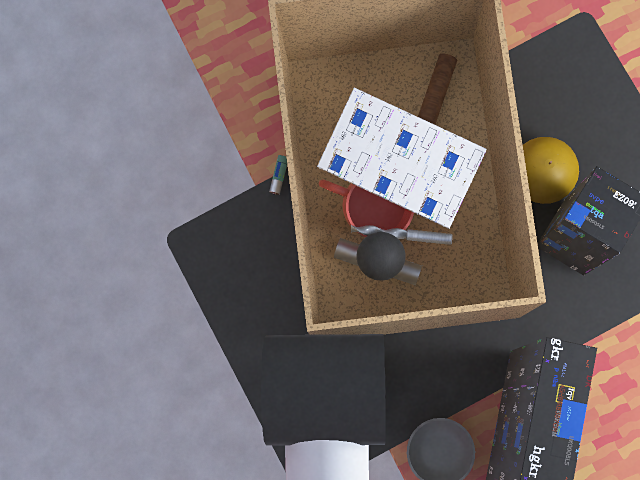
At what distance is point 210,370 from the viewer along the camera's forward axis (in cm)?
208.1

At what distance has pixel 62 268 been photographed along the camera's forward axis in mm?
2121

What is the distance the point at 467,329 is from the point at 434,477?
19.0 cm

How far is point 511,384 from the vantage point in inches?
52.65

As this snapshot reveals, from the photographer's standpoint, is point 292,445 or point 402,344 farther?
point 402,344

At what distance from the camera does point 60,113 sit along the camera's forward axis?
2166 millimetres

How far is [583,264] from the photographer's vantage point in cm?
137.4

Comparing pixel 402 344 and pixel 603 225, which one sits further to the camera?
pixel 402 344

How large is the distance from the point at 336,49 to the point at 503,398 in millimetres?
495

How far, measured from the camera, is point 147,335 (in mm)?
2095

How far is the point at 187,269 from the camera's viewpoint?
1455 millimetres

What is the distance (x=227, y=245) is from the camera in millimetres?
1457

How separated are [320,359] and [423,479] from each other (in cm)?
59.0

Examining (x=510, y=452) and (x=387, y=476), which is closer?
(x=510, y=452)

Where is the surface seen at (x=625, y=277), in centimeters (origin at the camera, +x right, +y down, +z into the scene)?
(38.9, 4.8, 142.9)

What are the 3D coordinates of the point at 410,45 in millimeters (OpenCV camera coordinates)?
(119, -257, 1480)

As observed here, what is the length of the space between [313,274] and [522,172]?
1.071 feet
